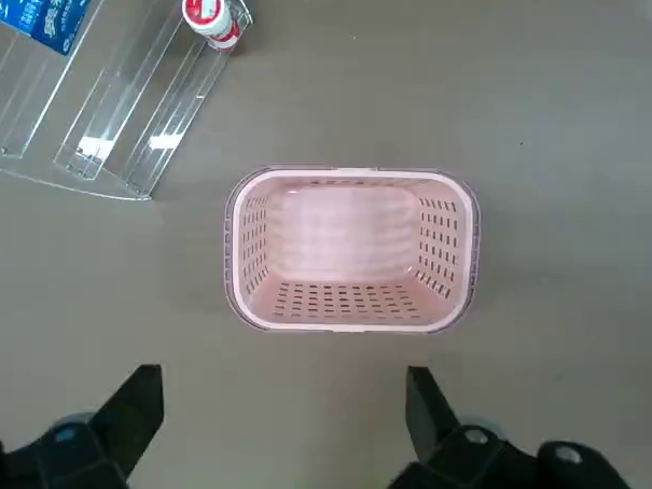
What tool-frame translation puts the tip on the blue packet located at (31, 5)? Reply in plain English. Answer: About 24.9 cm left, 23.2 cm up and 24.9 cm forward.
